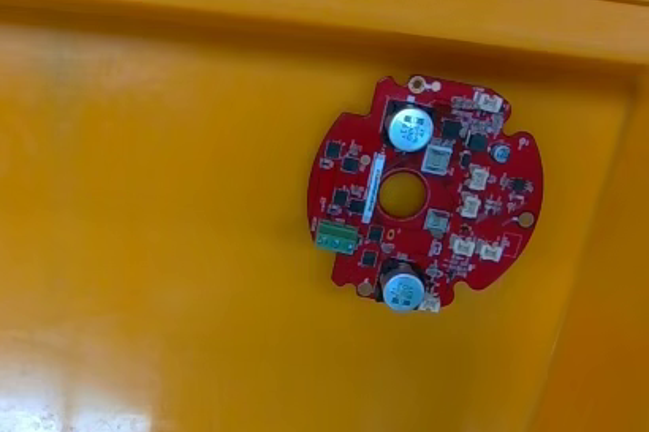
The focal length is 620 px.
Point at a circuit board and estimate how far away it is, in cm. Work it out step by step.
Position in the image: (482, 200)
Edge pixels: (404, 309), (446, 79)
Apparent size = √((446 - 404)² + (309 - 79)²) = 234 px
Real size ≈ 8.9 cm
Distance = focal length · real size / apparent size = 620 · 8.9 / 234 = 23.6 cm
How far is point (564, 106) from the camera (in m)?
0.245
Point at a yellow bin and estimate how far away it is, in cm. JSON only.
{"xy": [114, 73], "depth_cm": 23.2}
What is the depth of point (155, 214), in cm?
25.3
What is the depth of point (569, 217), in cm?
26.2
